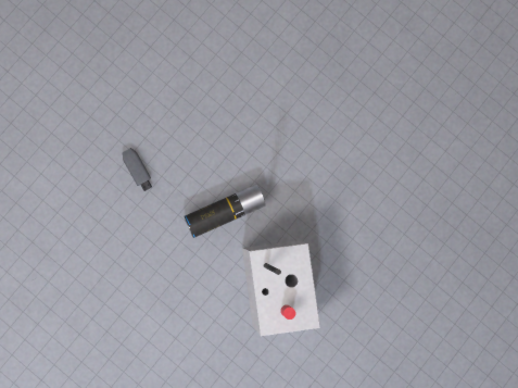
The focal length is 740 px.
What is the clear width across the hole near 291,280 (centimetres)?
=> 1.1
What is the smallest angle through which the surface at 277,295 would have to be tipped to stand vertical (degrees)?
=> 90
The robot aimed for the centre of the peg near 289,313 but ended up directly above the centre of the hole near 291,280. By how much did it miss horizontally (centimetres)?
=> 2.4
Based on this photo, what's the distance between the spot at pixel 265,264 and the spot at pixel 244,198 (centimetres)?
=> 6.9
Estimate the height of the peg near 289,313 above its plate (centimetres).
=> 1.5
